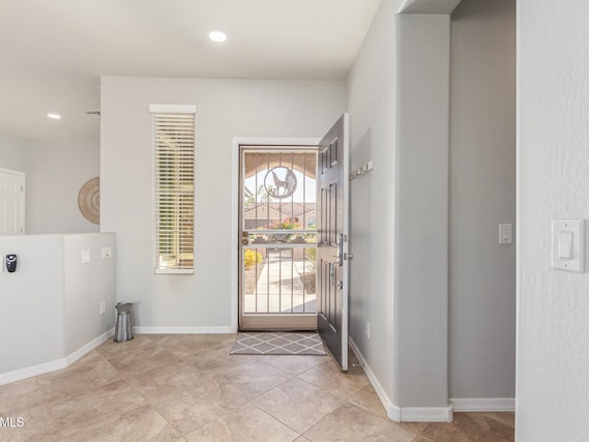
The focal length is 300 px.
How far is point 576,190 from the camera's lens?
2.37 ft

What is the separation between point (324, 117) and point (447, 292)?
2.15m

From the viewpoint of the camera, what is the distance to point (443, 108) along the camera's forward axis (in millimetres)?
1788

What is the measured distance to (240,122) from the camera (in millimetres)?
3147

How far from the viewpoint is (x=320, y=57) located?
9.10 feet

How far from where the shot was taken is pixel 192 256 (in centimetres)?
312

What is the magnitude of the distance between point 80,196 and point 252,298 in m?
3.88

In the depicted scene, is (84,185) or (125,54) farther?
(84,185)

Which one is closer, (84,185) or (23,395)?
(23,395)

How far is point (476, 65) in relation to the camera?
1881 mm

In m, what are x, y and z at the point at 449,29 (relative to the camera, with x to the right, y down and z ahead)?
(0.90, -1.12, 1.79)

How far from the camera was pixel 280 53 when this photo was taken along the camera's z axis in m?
2.69

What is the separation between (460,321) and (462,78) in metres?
1.49

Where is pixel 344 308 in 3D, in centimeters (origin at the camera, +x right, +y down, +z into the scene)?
(38, 68, 233)

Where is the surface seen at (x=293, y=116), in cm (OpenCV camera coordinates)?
(-2, -111, 319)

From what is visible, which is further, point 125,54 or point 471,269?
point 125,54

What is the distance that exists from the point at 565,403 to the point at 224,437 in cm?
155

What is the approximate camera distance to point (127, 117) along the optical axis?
120 inches

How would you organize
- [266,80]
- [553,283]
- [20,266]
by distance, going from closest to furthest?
[553,283] < [20,266] < [266,80]

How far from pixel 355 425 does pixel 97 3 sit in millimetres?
3220

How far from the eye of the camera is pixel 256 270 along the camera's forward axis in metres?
3.40

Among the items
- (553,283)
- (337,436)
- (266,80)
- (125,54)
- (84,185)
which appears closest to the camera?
(553,283)

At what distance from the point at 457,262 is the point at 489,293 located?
0.28 metres
